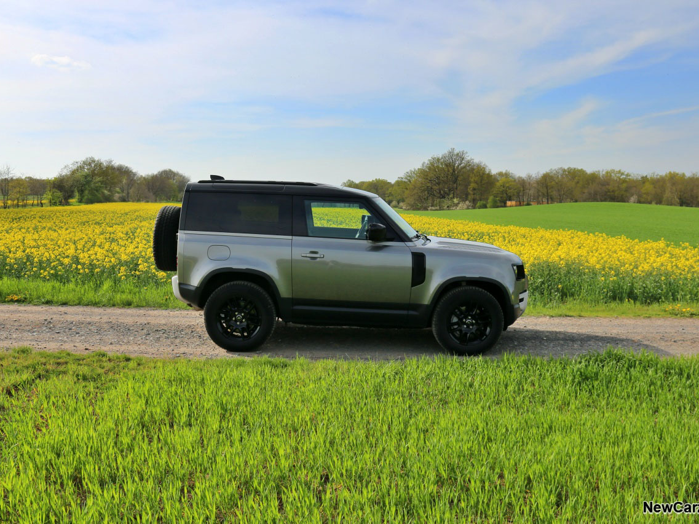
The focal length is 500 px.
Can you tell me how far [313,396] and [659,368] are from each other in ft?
12.7

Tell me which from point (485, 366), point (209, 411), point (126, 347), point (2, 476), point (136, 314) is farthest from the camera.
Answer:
point (136, 314)

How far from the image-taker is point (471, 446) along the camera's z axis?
3.61 m

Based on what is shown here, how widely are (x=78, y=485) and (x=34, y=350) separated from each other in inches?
151

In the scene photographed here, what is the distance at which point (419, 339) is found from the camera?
24.3 feet

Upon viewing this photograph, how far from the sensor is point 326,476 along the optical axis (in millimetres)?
3397

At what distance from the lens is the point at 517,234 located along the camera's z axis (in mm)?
21129

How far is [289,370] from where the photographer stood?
549cm

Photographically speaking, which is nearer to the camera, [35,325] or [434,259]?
[434,259]

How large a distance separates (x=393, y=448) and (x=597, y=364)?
10.2 feet

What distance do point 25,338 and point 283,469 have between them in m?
5.65

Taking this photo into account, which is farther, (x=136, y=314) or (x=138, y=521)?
(x=136, y=314)

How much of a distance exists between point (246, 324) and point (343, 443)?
3357 mm

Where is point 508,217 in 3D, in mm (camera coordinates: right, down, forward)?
(17473, -4924, 55290)

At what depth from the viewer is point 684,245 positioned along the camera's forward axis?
57.8 ft

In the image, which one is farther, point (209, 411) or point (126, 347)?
point (126, 347)

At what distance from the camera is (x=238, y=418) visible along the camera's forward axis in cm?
408

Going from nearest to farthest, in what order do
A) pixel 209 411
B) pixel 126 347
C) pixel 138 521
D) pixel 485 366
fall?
pixel 138 521 → pixel 209 411 → pixel 485 366 → pixel 126 347

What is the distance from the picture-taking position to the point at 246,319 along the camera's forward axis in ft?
22.0

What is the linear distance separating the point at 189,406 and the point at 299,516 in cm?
190

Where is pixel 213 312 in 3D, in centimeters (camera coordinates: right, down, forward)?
(-179, 66, 660)

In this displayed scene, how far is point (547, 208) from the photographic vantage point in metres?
68.1

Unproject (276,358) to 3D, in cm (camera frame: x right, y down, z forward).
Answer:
(-89, 118, 611)
